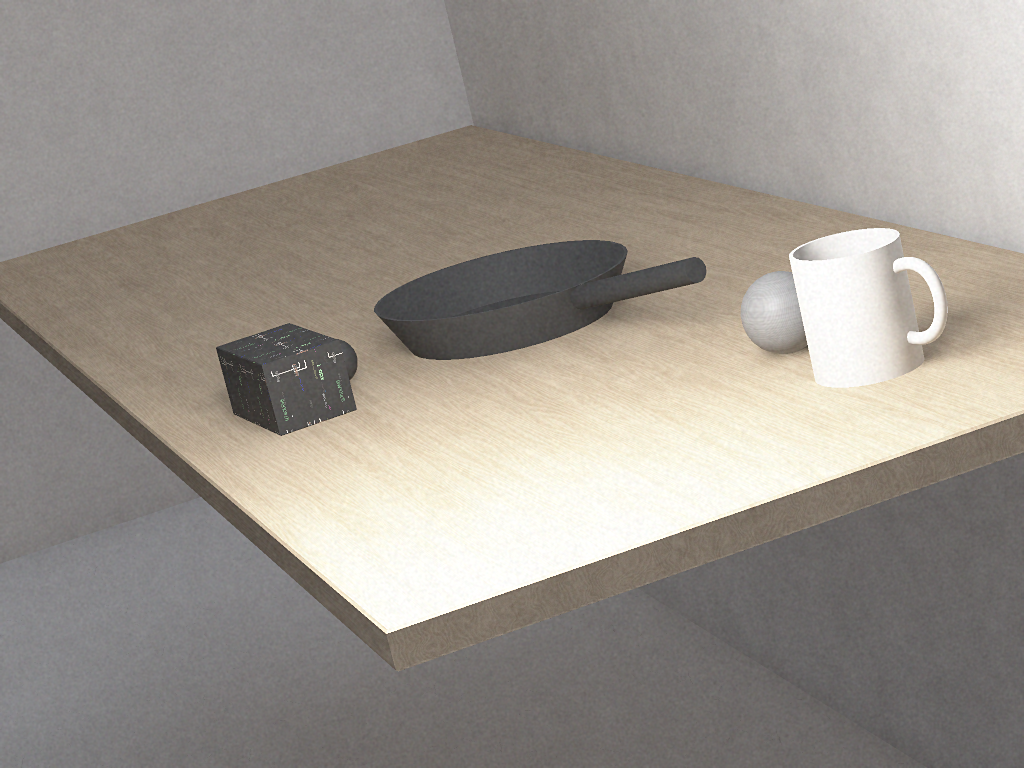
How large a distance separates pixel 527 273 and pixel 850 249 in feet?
1.791

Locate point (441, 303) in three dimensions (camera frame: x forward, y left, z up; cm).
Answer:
(254.9, 6.7, 7.7)

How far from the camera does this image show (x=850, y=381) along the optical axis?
6.649ft

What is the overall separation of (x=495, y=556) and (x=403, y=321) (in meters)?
0.590

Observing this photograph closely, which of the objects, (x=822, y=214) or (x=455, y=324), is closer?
(x=455, y=324)

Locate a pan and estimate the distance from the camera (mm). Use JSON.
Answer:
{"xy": [518, 286], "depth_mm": 2565}

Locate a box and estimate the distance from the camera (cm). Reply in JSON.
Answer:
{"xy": [286, 378], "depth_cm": 227.6}

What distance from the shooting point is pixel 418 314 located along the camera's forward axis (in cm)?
252.6

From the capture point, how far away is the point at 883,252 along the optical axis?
6.578ft

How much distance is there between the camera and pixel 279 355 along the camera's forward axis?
7.496ft

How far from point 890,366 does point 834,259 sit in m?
0.094

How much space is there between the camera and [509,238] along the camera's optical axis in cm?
285.9

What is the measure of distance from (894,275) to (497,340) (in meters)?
0.470

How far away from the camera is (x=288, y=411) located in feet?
7.483

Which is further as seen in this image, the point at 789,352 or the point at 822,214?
the point at 822,214

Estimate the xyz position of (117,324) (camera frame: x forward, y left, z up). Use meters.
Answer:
(2.903, 0.428, 0.065)

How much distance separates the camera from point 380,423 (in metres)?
2.246

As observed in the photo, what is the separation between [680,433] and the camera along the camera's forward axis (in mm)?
2015

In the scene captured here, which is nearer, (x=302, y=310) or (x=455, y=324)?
(x=455, y=324)
